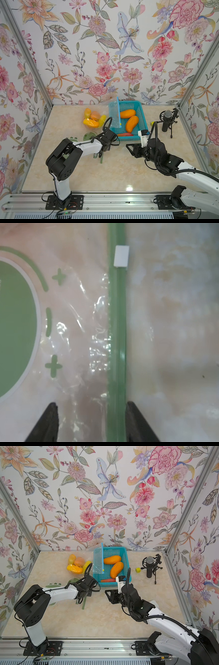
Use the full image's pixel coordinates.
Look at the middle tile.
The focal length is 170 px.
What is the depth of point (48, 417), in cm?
8.1
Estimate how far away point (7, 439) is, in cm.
11.9
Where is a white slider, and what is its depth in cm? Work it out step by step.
Position in the image: (121, 256)
Opposite edges: (120, 267), (122, 245)
Size in the image = sqrt((122 - 120)^2 + (267 - 245)^2) = 22 px
Real size: about 1.5 cm
Distance = focal length * real size / size in the image = 170 * 1.5 / 22 = 11.6 cm
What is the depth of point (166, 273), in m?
0.115
